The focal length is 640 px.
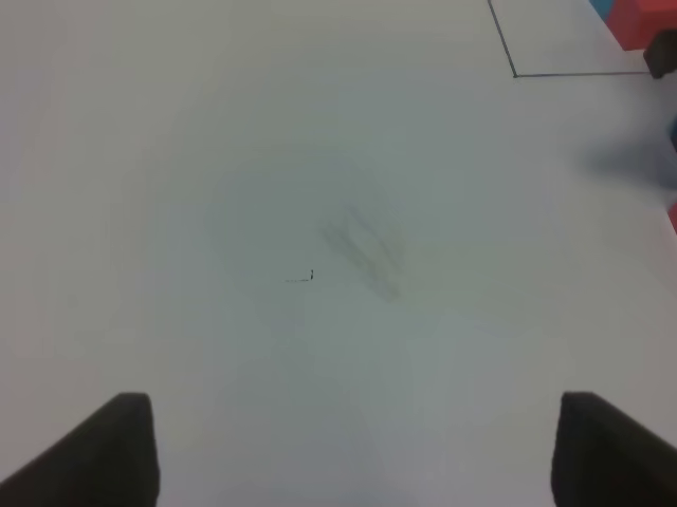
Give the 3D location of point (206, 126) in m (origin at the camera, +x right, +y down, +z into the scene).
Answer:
(-0.095, -0.091, 0.473)

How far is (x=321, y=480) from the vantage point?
0.331 metres

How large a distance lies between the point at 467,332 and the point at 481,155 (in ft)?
0.472

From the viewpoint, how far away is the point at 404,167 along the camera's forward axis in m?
0.454

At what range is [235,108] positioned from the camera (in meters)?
0.484

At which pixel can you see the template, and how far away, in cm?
[637,25], 51.6 cm

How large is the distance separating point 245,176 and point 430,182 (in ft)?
0.419

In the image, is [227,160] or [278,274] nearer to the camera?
[278,274]

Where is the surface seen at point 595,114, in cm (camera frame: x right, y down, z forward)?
(19.4, -10.2, 48.8)

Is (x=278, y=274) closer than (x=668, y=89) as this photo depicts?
Yes

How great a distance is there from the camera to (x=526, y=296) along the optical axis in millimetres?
396

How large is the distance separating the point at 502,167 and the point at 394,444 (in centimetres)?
21.6

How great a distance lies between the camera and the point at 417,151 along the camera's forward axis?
46.3cm

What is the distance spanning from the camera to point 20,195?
433 mm

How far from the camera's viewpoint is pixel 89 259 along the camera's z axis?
1.329ft

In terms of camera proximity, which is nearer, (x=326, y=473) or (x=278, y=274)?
(x=326, y=473)

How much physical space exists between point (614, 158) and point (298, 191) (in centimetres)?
22.6

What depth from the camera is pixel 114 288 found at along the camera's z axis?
1.288 feet
